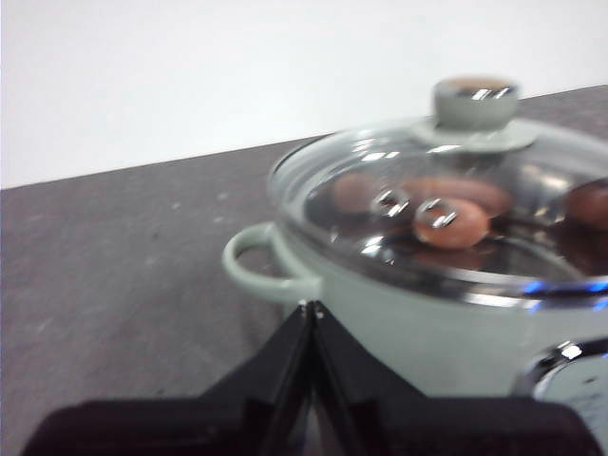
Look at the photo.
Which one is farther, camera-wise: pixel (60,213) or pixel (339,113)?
Comparing pixel (60,213) with pixel (339,113), the object at greater depth is pixel (339,113).
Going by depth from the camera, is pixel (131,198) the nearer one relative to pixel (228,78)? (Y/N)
Y
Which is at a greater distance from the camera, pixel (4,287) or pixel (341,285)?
Of pixel (4,287) and pixel (341,285), the more remote from the camera is pixel (4,287).
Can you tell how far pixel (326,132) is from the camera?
Along the camera's viewing axis, pixel (326,132) is 84.4 cm out.
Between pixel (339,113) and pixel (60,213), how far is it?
The straight-line distance between pixel (60,213) and pixel (339,113) is 50.8 cm.
